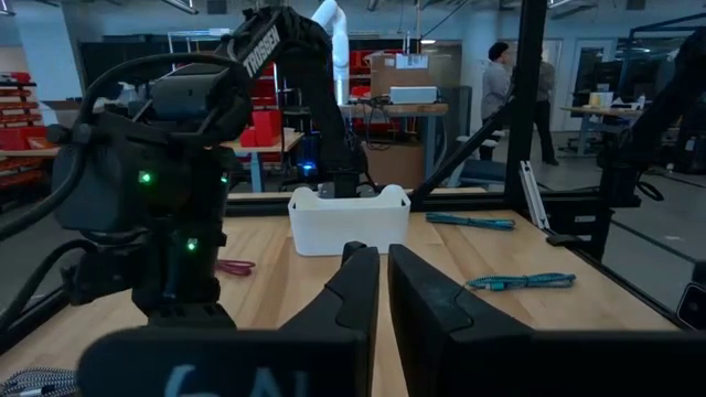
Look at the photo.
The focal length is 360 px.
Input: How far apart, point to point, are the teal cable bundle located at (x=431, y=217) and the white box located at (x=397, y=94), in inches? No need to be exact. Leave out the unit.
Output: 75
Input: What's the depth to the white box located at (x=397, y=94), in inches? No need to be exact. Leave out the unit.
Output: 96
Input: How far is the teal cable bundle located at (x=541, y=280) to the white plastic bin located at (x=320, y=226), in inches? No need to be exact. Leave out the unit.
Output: 13
